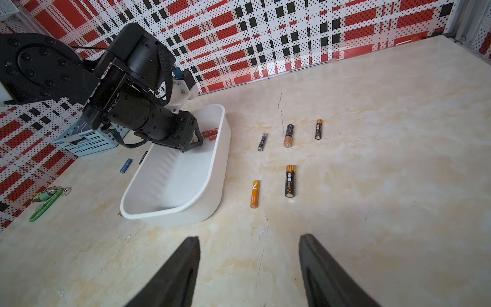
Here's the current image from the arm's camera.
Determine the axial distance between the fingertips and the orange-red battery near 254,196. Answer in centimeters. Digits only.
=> 15.0
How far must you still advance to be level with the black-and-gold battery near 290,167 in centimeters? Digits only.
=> 17.8
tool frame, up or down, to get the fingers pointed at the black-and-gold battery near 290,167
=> down
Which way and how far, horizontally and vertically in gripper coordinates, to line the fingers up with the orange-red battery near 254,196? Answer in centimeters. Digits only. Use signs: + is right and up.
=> [+1.1, -9.2]
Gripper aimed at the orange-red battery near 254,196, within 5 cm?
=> No
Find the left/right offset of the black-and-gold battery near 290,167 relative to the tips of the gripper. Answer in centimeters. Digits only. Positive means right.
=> +6.9
